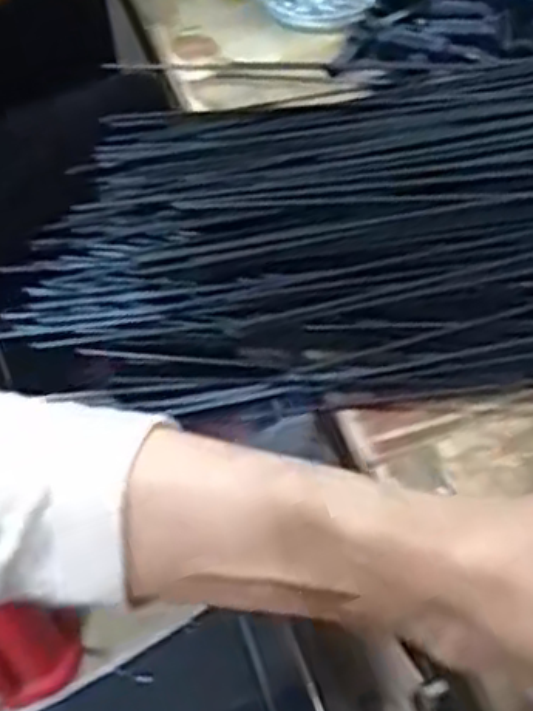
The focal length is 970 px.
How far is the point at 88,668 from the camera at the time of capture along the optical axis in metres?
1.137

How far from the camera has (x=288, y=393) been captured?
45.3cm

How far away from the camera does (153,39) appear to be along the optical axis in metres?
0.671

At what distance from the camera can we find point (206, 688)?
3.701 ft

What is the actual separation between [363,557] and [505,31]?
430 mm

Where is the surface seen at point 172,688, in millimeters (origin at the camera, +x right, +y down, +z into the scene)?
(-102, 360, 1132)

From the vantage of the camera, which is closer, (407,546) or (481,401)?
(407,546)

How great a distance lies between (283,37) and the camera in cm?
63.7

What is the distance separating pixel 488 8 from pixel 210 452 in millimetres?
420

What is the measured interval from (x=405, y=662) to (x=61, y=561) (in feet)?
2.098

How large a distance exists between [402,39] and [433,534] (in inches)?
16.13

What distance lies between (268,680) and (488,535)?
895 millimetres

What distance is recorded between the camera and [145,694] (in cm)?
113.2

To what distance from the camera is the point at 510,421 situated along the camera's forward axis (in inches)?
17.38

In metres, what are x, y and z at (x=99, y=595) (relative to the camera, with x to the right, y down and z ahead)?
(-0.055, 0.079, 0.340)

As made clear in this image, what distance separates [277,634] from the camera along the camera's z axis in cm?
111.9

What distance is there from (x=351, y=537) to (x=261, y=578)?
0.037 m

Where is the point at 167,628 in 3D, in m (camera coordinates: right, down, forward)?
(-0.110, 0.300, 1.143)

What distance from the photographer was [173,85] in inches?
23.95
